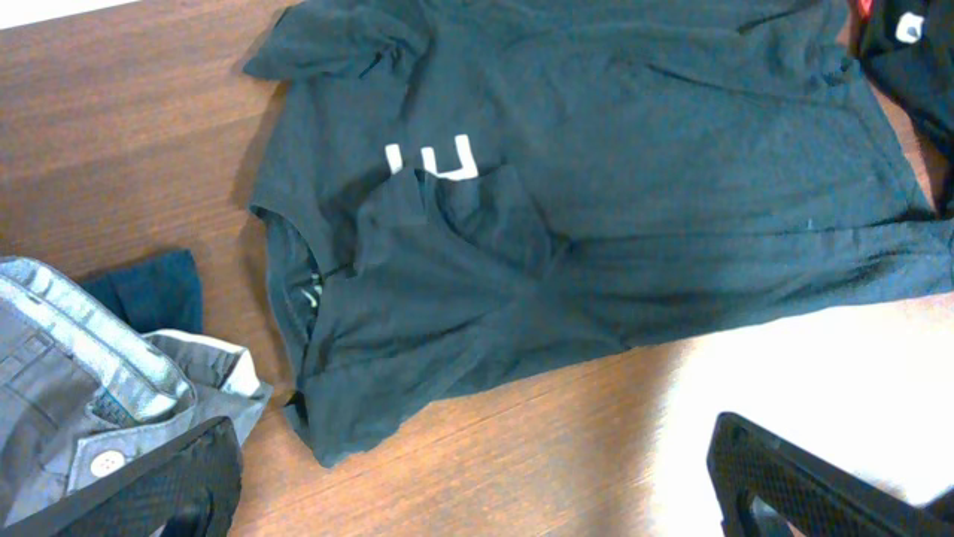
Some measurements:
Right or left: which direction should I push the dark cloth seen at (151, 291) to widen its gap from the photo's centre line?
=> left
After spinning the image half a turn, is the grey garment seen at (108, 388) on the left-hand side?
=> no
